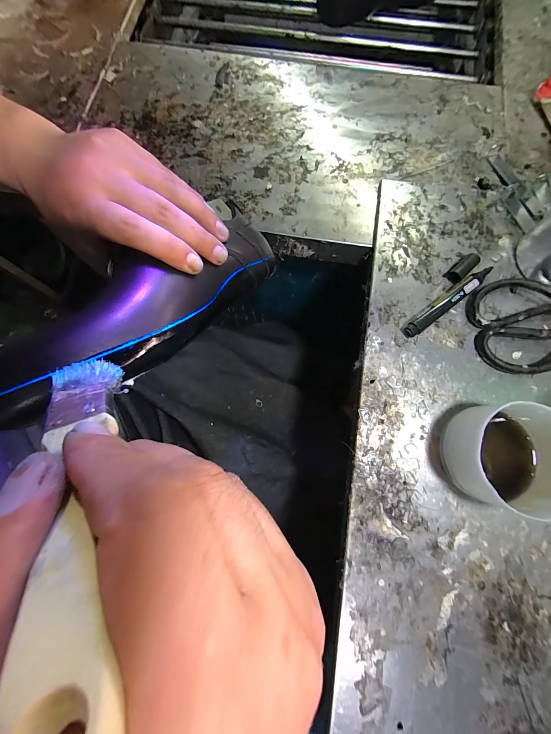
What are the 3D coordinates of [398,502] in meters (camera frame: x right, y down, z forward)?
(0.122, 0.134, 0.276)

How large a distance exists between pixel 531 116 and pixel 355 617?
0.665 meters

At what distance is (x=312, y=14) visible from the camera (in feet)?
1.687

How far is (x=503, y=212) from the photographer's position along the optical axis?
347 millimetres

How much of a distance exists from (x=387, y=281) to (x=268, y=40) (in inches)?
24.40

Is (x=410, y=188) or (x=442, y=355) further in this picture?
(x=410, y=188)

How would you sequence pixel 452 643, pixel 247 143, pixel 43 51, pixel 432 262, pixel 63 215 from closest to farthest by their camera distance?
1. pixel 63 215
2. pixel 452 643
3. pixel 432 262
4. pixel 247 143
5. pixel 43 51

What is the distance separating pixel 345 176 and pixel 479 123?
21.1 centimetres

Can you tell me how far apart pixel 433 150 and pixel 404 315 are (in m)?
0.249

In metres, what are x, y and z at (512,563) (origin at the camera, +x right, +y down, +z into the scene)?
(0.224, 0.186, 0.264)

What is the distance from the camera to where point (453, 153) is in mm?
375

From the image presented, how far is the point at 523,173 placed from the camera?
367mm

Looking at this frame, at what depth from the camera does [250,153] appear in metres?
0.376

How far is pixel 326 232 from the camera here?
0.347 metres

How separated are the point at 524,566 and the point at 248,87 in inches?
26.49

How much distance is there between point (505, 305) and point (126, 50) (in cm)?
66.0

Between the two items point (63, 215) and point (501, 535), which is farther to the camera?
point (501, 535)

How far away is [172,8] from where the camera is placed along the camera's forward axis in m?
0.536

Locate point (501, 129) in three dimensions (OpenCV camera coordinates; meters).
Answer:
(0.312, -0.327, 0.384)

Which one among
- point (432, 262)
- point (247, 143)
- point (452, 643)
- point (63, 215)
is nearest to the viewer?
point (63, 215)

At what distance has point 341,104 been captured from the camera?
393mm

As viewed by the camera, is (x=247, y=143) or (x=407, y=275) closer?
(x=407, y=275)

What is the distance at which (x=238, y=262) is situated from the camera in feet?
0.805
